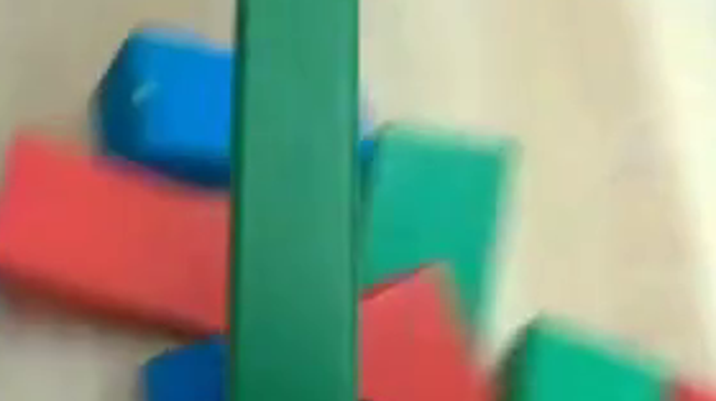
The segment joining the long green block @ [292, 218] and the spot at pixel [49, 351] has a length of 3.7 inches.
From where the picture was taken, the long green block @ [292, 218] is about 3.9 inches away.
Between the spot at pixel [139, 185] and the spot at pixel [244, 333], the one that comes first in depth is the spot at pixel [244, 333].
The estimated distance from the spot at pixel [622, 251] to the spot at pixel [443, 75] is 2.5 inches.
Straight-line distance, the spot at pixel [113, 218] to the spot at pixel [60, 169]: 0.6 inches.
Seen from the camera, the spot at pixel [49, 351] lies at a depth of 6.6 inches.
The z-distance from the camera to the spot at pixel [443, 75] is 8.9 inches.
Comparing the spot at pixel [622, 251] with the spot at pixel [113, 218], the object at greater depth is the spot at pixel [622, 251].
